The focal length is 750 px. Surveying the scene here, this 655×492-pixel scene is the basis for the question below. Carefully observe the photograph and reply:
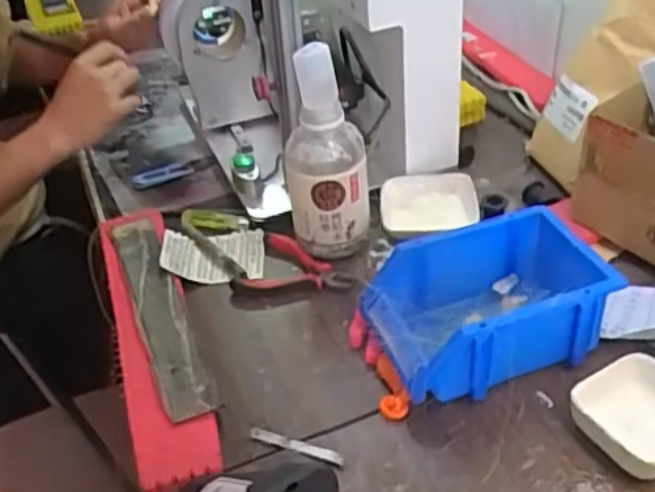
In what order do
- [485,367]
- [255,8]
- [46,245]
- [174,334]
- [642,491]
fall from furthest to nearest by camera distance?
1. [46,245]
2. [255,8]
3. [174,334]
4. [485,367]
5. [642,491]

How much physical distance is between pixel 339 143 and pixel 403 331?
0.646 feet

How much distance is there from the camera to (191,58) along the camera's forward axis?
86.5 cm

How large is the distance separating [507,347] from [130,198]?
0.48 meters

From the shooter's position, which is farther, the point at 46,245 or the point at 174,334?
the point at 46,245

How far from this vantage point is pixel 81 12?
4.119 ft

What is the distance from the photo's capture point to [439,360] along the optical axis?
56.7 cm

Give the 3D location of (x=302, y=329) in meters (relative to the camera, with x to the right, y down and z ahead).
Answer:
(-0.023, 0.076, 0.682)

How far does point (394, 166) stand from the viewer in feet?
2.86

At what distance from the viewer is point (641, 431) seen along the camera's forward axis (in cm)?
56.9

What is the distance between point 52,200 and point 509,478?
758 millimetres

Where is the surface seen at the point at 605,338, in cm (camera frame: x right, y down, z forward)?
(23.9, 7.9, 63.3)

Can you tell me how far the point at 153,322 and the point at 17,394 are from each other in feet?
1.23

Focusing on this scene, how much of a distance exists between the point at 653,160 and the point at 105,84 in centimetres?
58.7

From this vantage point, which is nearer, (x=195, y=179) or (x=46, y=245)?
(x=195, y=179)

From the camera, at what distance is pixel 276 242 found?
0.77 metres

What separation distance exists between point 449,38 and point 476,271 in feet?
0.93

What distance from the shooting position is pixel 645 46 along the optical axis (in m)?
0.79

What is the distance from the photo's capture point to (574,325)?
588 millimetres

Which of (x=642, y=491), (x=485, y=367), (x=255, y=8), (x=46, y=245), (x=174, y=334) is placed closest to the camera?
(x=642, y=491)

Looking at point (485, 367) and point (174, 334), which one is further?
point (174, 334)

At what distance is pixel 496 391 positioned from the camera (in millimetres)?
586

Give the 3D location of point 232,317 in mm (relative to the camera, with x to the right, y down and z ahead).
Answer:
(-91, 68, 711)
